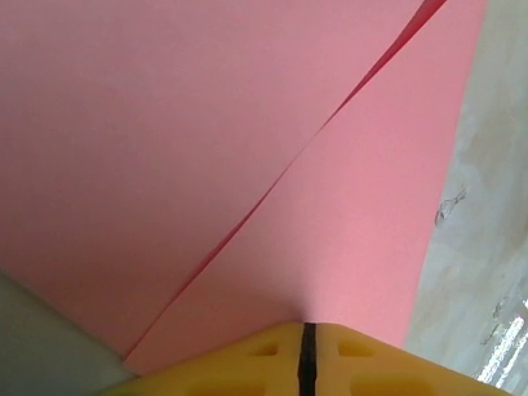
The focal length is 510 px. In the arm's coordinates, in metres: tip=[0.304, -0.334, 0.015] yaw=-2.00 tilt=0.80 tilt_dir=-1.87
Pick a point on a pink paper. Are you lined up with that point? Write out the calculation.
Pink paper: at (134, 29)
Going straight down, the gripper lands at: (299, 343)
Gap right in the image ≈ -0.027 m
Gap up in the image ≈ 0.059 m
Image right, in the arm's axes = (cos(yaw), sin(yaw)) = (cos(-2.00), sin(-2.00)) = (-0.416, -0.909)
Image up, in the arm's axes = (-sin(yaw), cos(yaw)) = (0.909, -0.416)
Move = gap right * image right + gap up * image up = -0.027 * (-0.416, -0.909) + 0.059 * (0.909, -0.416) = (0.065, 0.000) m
Goal = tip + move = (0.304, -0.334) + (0.065, 0.000) = (0.369, -0.334) m
Length of the move = sqrt(0.065^2 + 0.000^2) = 0.065 m
Lined up (within 0.02 m)? 0.065 >= 0.02, so no
